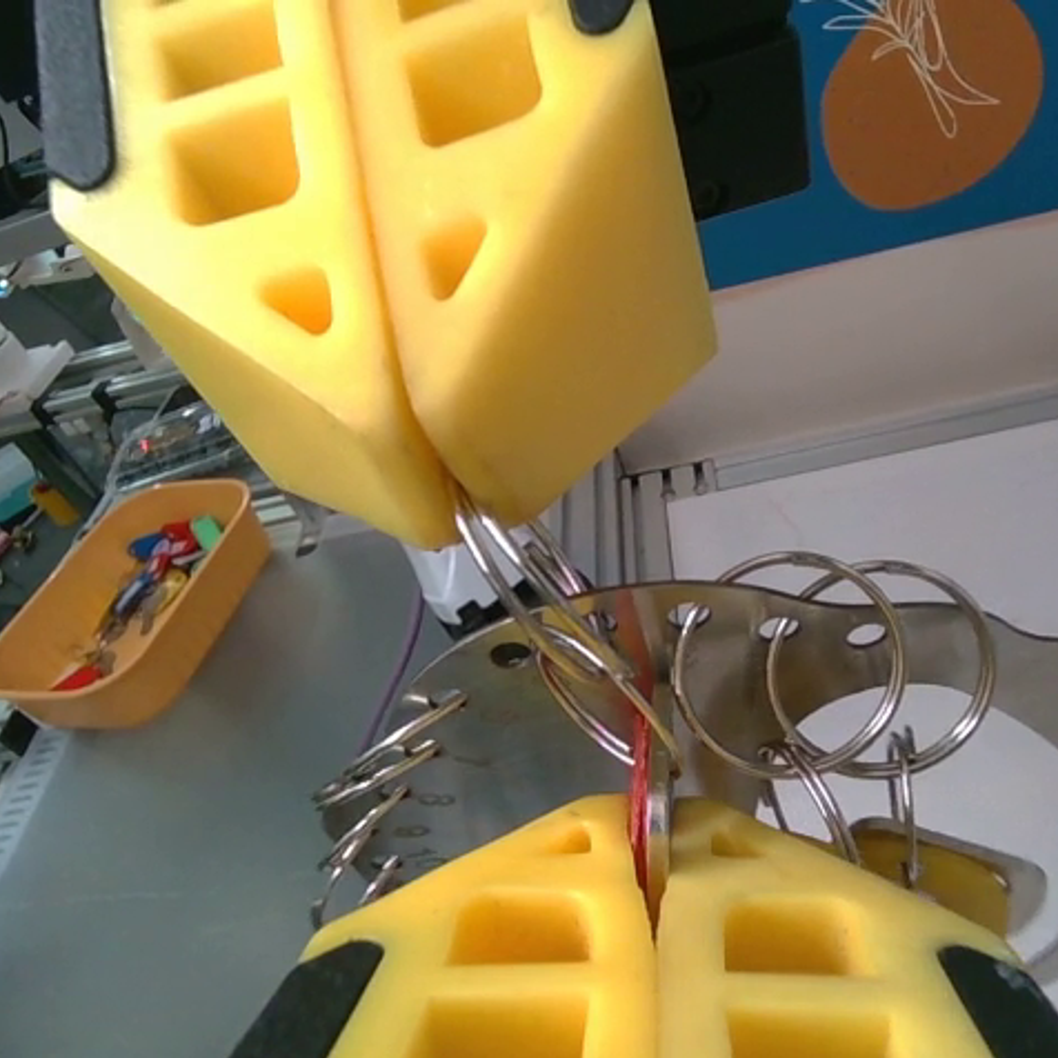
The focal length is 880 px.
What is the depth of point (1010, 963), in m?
0.062
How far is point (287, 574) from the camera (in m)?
0.794
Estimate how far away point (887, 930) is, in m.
0.066
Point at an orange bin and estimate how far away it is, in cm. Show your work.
Pixel: (41, 645)
Opposite edges: (41, 721), (242, 483)
Apparent size = √((242 - 41)² + (721 - 483)²) = 312 px
Actual size ≈ 25.1 cm
Depth = focal length × actual size / apparent size = 880 × 25.1 / 312 = 70.8 cm
